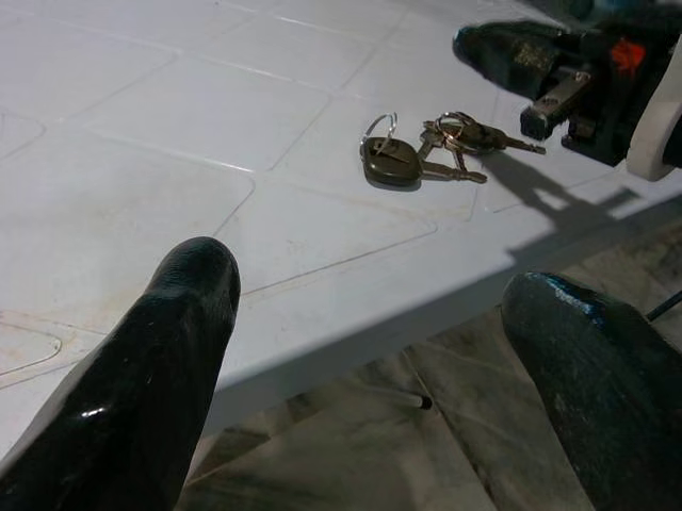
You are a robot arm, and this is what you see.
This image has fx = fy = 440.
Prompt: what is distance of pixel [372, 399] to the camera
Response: roughly 91.2 centimeters

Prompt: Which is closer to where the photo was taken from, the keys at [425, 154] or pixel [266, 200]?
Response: pixel [266, 200]

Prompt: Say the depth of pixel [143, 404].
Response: roughly 6.0 centimeters

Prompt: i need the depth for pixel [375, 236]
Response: roughly 21.0 centimeters

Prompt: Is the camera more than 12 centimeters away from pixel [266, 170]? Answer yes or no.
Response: yes

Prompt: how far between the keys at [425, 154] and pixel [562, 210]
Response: roughly 8.5 centimeters

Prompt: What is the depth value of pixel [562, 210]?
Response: roughly 24.8 centimeters

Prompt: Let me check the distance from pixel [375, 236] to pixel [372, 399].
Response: roughly 77.0 centimeters

